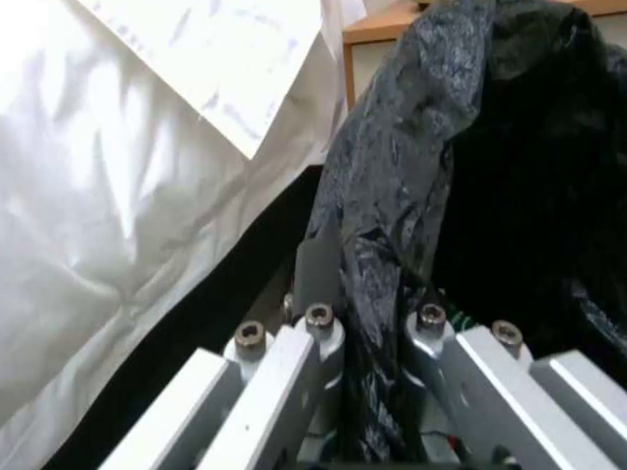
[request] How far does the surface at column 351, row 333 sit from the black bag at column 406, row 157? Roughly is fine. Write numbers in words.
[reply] five centimetres
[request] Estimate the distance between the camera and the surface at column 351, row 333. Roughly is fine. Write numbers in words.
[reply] eleven centimetres
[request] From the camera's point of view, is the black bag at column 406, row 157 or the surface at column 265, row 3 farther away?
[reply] the surface at column 265, row 3
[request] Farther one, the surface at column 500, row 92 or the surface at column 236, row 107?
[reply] the surface at column 236, row 107
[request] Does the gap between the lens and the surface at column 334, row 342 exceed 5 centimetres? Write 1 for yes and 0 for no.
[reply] 1
